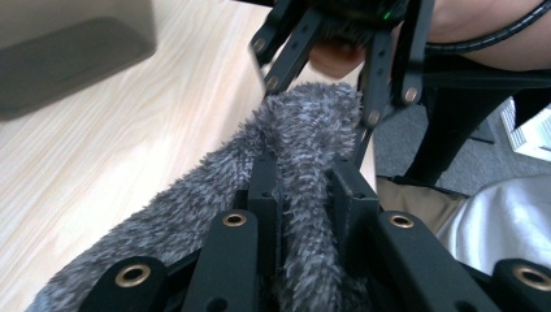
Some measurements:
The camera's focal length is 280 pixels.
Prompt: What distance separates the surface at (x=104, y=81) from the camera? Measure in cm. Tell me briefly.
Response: It's 32.3 cm away.

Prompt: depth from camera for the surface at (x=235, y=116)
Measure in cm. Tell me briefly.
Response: Somewhere near 31.5 cm.

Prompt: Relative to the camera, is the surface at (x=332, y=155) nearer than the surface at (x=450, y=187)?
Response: Yep

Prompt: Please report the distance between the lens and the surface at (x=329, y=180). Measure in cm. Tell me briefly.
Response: Roughly 9.2 cm from the viewpoint.

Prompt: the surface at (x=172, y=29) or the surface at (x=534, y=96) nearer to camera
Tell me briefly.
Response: Closer: the surface at (x=172, y=29)

